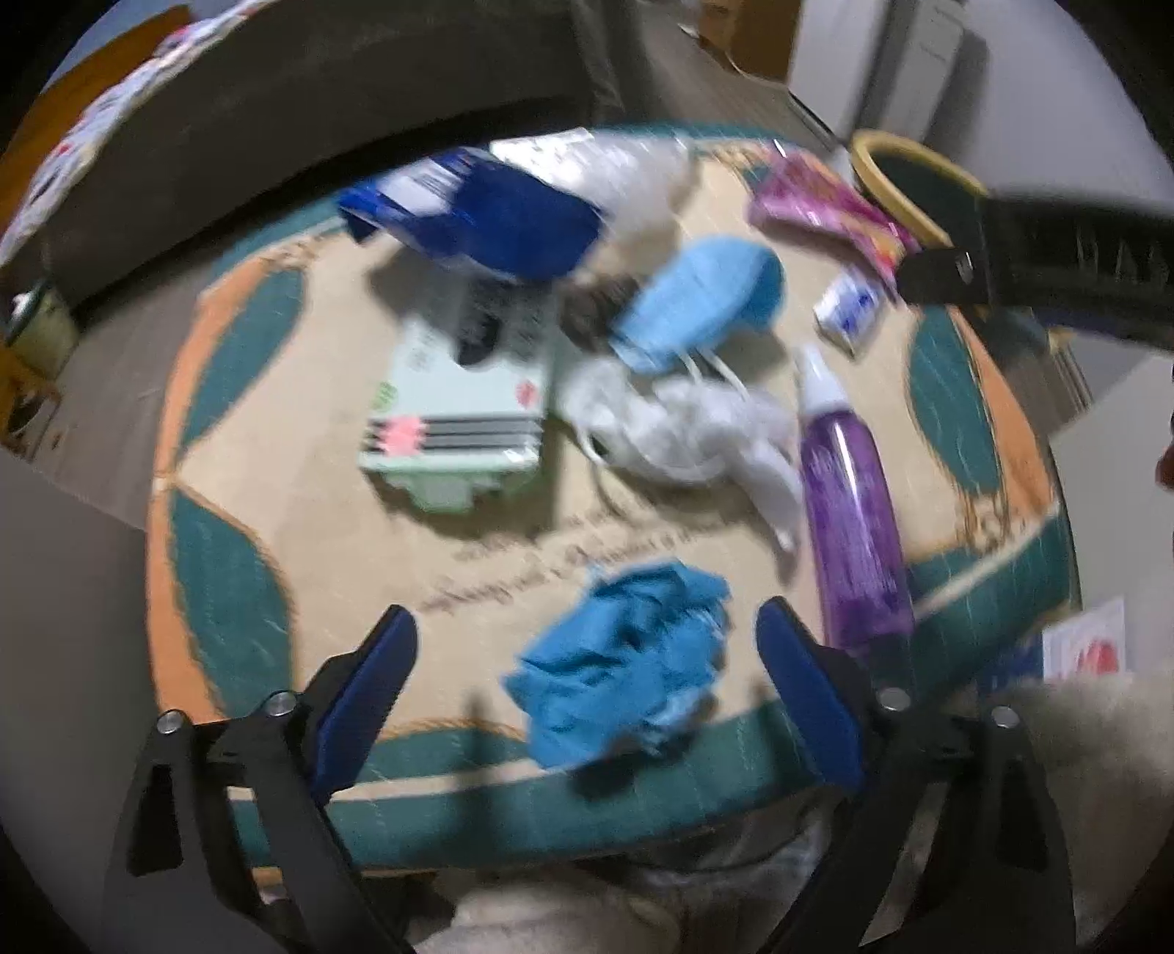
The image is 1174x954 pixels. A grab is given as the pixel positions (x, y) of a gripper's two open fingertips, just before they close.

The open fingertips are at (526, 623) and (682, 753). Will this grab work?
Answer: Yes

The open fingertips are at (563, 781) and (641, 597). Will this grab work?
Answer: No

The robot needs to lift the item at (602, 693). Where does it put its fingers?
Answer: [[545, 591], [715, 720]]

